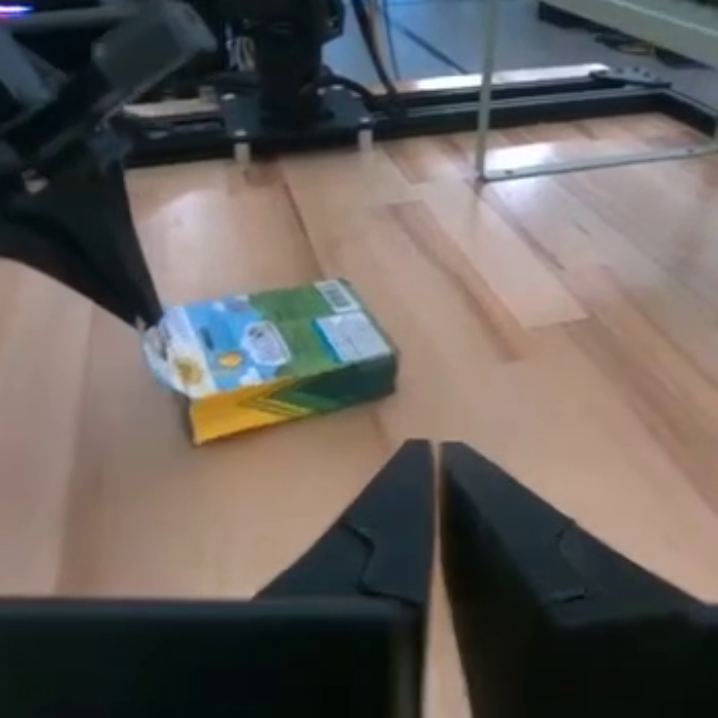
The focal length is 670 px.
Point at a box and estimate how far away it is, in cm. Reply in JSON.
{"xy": [278, 356], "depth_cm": 30.3}
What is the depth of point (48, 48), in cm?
78.0
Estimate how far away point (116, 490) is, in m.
0.277
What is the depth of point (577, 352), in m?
0.349
